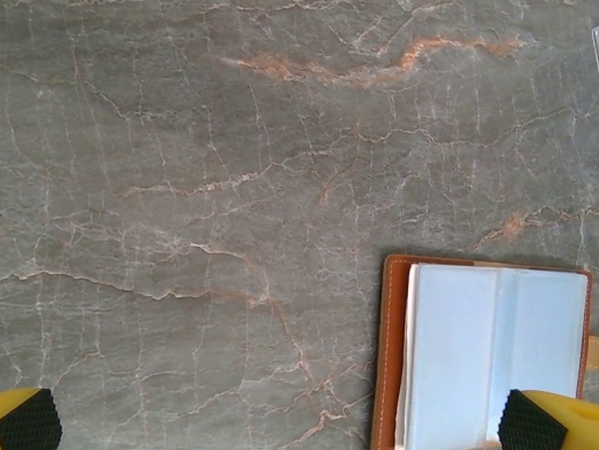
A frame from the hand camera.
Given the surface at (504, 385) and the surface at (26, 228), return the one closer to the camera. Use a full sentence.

Of the surface at (504, 385) and the surface at (26, 228), the shallower in depth is the surface at (26, 228).

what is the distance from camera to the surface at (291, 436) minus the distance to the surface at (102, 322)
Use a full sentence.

The surface at (291, 436) is farther from the camera than the surface at (102, 322) by 0.036 m.

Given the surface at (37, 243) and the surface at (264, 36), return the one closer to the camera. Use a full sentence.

In the comparison between the surface at (37, 243) and the surface at (264, 36), the closer to the camera is the surface at (37, 243).

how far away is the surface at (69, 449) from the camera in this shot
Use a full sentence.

Relative to the camera, the surface at (69, 449) sits at a depth of 0.165 m.

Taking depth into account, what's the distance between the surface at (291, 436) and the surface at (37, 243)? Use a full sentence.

The Euclidean distance from the surface at (291, 436) to the surface at (37, 243) measures 0.138 m.

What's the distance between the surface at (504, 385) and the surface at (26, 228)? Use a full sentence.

Going straight from the surface at (504, 385) to the surface at (26, 228) covers 0.249 m.

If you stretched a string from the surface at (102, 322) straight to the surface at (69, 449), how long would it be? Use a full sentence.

The real-world distance between the surface at (102, 322) and the surface at (69, 449) is approximately 0.050 m.

